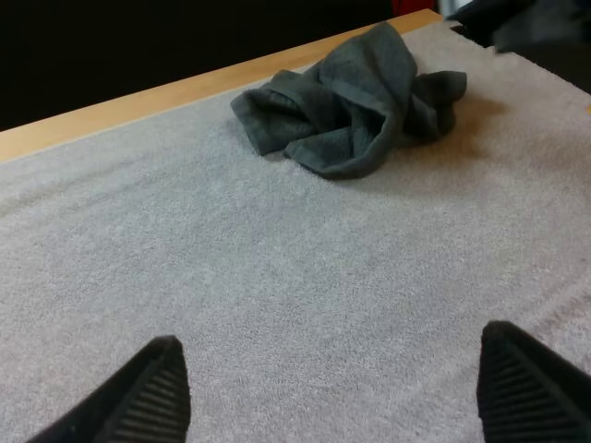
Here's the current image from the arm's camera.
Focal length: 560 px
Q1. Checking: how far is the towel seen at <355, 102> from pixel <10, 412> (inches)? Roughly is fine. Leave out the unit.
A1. 16

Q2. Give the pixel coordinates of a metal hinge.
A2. Not found

